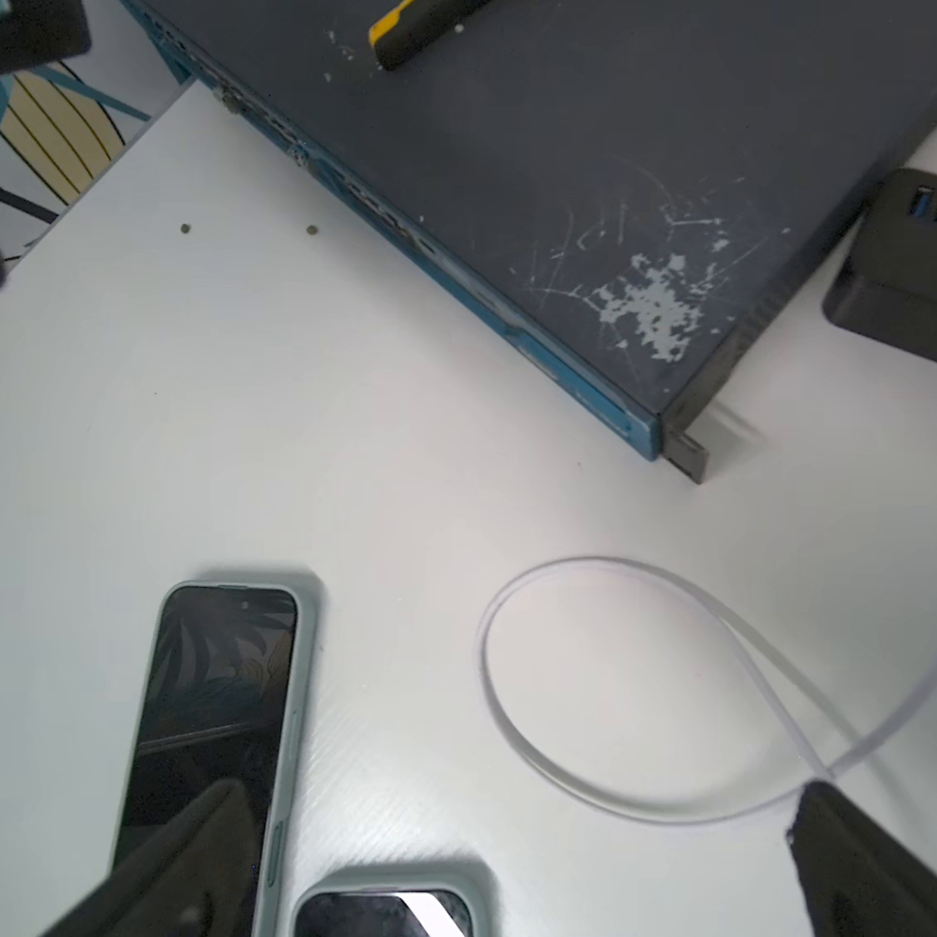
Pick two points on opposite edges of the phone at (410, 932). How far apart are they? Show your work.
Physical span ≈ 7.5 cm
Opposite edges: (293, 932), (490, 932)
Span in pixels = 490 - 293 = 197 px
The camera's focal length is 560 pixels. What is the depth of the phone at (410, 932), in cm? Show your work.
Distance from the camera = focal length × physical span / span in pixels = 560 × 7.5 / 197 = 21.3 cm
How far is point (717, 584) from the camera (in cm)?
21.7
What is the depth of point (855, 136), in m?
0.198
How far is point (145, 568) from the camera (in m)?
0.273
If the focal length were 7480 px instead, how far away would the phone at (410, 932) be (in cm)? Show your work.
Distance from the camera = focal length × physical span / span in pixels = 7480 × 7.5 / 197 = 284.8 cm
